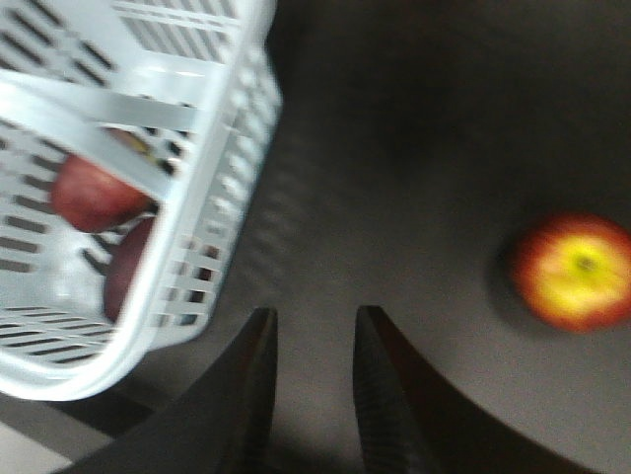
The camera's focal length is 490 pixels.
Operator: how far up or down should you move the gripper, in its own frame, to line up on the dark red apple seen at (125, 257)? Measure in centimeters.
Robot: Down: 7.3 centimeters
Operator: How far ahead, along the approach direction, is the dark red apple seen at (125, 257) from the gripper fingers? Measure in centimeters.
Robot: 20.7 centimeters
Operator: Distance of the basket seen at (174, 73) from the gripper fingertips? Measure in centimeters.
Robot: 37.6 centimeters
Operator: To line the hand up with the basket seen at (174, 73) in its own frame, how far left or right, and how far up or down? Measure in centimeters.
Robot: Left: 12.2 centimeters / up: 3.8 centimeters
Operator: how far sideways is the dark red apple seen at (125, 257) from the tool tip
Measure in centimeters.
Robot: Left: 12.9 centimeters
